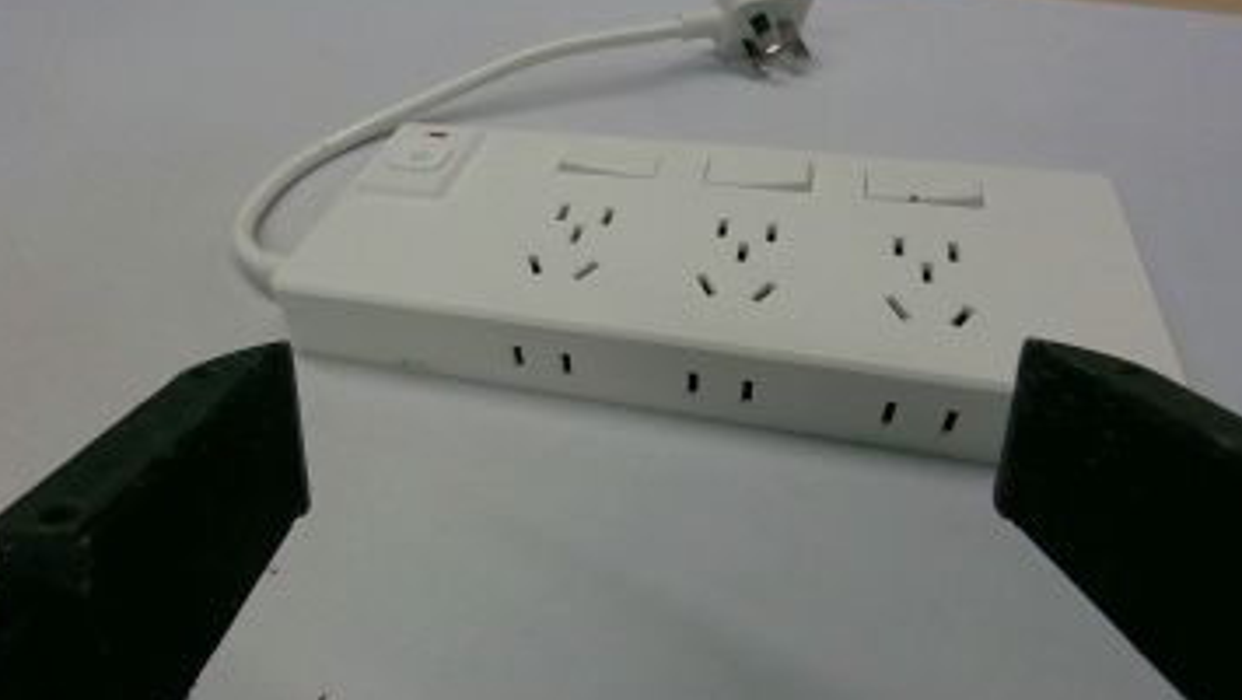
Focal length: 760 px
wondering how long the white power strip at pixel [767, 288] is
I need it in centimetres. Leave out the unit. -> 20.9
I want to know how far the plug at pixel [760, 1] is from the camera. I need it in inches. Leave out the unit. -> 11.7
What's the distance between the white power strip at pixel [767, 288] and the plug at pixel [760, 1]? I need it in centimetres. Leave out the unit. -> 16.5
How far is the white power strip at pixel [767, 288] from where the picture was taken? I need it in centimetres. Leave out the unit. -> 18.3
